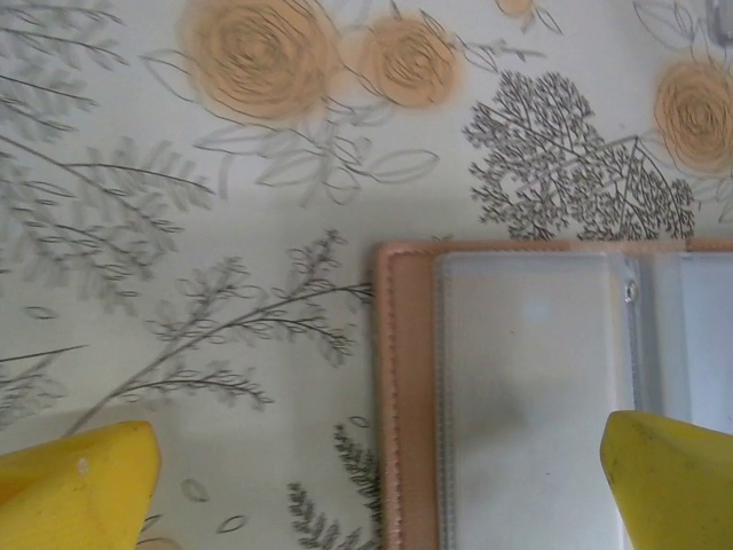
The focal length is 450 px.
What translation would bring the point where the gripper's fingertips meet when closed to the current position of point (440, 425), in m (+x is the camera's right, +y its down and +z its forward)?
(0.017, 0.007, 0.029)

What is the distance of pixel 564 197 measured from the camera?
137 millimetres

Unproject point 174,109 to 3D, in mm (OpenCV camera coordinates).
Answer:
(-49, -42, 111)

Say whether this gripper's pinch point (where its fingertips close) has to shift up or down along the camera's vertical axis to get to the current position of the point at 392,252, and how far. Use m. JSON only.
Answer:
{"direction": "up", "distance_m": 0.041}

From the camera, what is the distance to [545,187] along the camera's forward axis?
0.14 metres

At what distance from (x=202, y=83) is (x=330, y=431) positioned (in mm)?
95

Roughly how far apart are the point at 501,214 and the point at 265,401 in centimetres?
8.4

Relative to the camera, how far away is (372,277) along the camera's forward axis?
4.75 inches

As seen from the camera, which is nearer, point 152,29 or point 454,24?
point 152,29

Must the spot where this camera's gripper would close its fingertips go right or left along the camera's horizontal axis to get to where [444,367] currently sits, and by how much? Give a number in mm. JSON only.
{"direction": "right", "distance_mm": 19}

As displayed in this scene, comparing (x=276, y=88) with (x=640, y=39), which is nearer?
(x=276, y=88)

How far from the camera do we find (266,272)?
4.49 inches

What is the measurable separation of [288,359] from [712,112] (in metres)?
0.17

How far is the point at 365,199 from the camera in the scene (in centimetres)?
12.2

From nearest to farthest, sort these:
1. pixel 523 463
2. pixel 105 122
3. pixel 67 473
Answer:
pixel 67 473
pixel 105 122
pixel 523 463

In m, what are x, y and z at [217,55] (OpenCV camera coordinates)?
(-0.040, -0.057, 0.115)

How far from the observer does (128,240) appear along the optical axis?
10.7 centimetres

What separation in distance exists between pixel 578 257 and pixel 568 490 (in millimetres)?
70

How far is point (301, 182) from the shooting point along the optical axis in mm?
118

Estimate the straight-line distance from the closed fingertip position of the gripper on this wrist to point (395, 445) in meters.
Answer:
0.03

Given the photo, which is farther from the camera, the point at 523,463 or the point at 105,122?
the point at 523,463

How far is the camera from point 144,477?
0.09m

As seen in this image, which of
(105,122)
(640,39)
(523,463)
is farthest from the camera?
(640,39)

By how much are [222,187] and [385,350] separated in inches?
2.34

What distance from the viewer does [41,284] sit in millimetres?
102

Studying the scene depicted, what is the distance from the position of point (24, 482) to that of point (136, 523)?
0.080 feet

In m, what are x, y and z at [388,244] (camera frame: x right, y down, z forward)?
(0.005, -0.008, 0.121)
